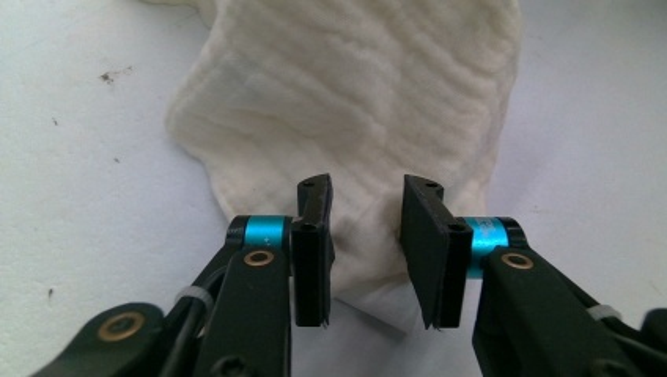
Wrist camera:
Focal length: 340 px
### Work out how far the spot at 644,266 is from the camera's viewpoint. [centimeters] Digits only.
12.1

### What's the camera depth reading for the spot at 609,146, in centimeters? Digits only.
14.6

### Is the camera closer to the spot at 98,85 than to the spot at 601,44? Yes or no?
yes

